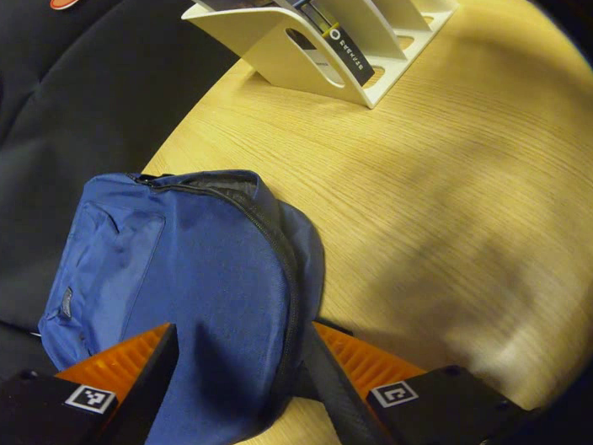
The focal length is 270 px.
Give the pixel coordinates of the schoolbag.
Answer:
(189, 288)

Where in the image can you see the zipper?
[278,243]

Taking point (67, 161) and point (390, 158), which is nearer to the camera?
point (390, 158)

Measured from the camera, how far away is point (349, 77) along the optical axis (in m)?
0.201

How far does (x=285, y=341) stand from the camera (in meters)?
0.139

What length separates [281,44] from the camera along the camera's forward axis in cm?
20.2

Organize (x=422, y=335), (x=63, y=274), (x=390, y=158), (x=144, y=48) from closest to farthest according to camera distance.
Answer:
(x=422, y=335) < (x=390, y=158) < (x=63, y=274) < (x=144, y=48)

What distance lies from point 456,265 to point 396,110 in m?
0.157

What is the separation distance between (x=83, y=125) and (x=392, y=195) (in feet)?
1.905

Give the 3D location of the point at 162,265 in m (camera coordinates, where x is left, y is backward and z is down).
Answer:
(0.110, -0.202, 0.043)

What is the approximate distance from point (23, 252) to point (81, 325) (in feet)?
1.570

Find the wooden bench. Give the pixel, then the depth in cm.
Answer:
(450, 229), 16.0 cm

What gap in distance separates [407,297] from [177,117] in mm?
604

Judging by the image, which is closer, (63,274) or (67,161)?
(63,274)

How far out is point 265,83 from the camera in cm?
37.6

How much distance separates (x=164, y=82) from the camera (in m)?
0.458

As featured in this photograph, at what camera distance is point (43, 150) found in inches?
14.11

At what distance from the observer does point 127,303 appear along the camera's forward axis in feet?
0.658

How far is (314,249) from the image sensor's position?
0.622 ft

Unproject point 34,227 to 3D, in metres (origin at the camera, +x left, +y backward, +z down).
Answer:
(0.628, -0.424, 0.021)
